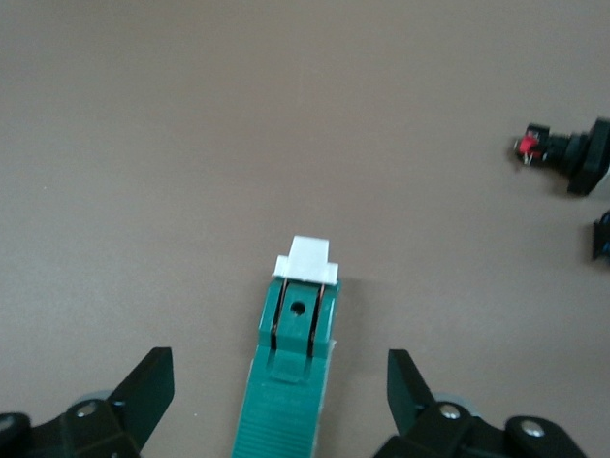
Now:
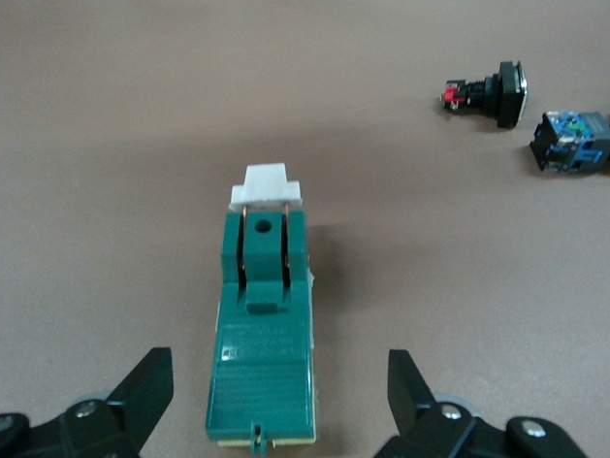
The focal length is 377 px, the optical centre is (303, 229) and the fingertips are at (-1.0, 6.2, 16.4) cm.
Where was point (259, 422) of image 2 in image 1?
out of view
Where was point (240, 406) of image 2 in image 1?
out of view
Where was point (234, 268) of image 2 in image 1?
[268, 337]
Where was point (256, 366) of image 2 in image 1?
[272, 430]
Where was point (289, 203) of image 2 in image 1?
[325, 284]
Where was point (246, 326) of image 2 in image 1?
[270, 391]
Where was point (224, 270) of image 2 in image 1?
[260, 337]
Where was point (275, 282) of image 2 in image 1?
[300, 355]
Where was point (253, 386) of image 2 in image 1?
[267, 446]
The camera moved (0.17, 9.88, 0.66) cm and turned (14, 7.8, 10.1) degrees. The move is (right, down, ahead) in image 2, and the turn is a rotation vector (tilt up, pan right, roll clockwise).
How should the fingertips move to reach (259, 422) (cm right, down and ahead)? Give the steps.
In image 1: out of view, so can't triangulate
Estimated depth ≈ 14.8 cm
Right of the camera = (x − centre x) × depth ÷ focal length = (259 − 303) × 14.8 ÷ 377 = -1.7 cm
Down from the camera = (y − centre y) × depth ÷ focal length = (422 − 229) × 14.8 ÷ 377 = 7.6 cm
From the fingertips = (right, down, depth) − fingertips = (-1.7, 7.6, 14.8) − (-1.0, 6.2, 16.4) = (-0.7, 1.4, -1.6) cm
If I closed now, would that point be between the fingertips? maybe
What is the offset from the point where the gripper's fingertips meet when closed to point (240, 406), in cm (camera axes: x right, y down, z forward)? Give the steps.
In image 1: out of view, so can't triangulate
Estimated depth ≈ 15.2 cm
Right of the camera = (x − centre x) × depth ÷ focal length = (240 − 303) × 15.2 ÷ 377 = -2.5 cm
Down from the camera = (y − centre y) × depth ÷ focal length = (406 − 229) × 15.2 ÷ 377 = 7.1 cm
From the fingertips = (right, down, depth) − fingertips = (-2.5, 7.1, 15.2) − (-1.0, 6.2, 16.4) = (-1.5, 0.9, -1.2) cm
If I closed now, would that point be between the fingertips? yes
